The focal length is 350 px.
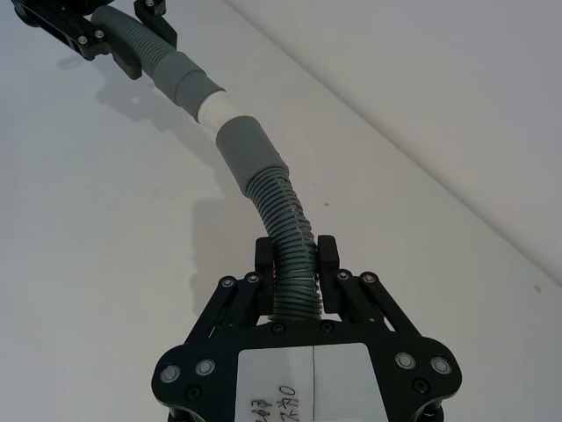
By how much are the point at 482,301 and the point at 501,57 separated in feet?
0.732

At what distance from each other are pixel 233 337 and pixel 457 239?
321 millimetres

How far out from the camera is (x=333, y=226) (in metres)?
0.340

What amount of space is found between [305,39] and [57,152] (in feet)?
1.041

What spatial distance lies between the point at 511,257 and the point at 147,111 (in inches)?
16.33

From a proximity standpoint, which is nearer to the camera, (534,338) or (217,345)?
(217,345)

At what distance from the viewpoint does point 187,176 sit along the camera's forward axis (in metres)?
0.333

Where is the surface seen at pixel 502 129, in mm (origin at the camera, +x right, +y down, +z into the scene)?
(210, -78, 326)

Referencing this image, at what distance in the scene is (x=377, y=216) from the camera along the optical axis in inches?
14.05

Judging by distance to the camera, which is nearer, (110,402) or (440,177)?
(110,402)

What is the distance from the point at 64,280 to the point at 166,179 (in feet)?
0.392

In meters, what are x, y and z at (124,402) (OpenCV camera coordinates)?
(-0.107, 0.130, 0.232)

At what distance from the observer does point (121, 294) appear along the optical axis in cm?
26.8

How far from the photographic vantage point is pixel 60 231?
0.281 meters

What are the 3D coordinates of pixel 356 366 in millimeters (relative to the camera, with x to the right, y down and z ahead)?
(22, 46, 101)

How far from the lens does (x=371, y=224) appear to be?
350mm

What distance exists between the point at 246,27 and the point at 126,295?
1.255 ft

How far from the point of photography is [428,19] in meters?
0.328

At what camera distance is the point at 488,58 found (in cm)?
30.8

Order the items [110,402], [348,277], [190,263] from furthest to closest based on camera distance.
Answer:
[190,263] > [110,402] > [348,277]

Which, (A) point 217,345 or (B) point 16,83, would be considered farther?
(B) point 16,83

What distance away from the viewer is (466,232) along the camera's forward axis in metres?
0.370

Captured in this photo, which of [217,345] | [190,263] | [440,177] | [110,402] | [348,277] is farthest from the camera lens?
[440,177]
